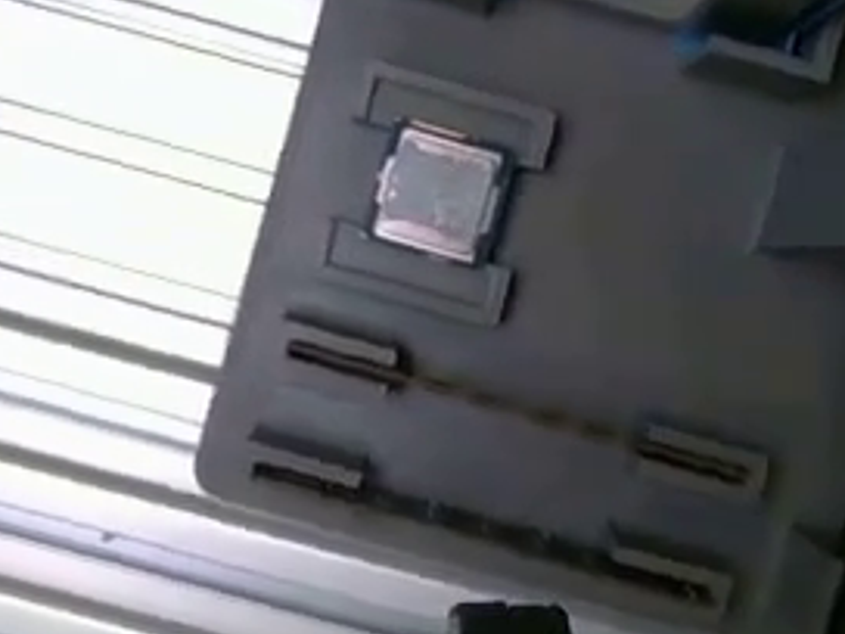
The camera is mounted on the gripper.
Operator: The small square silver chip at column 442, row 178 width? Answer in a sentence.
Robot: It measures about 0.035 meters.
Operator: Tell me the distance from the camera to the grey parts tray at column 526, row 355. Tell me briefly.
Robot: Approximately 0.364 meters.
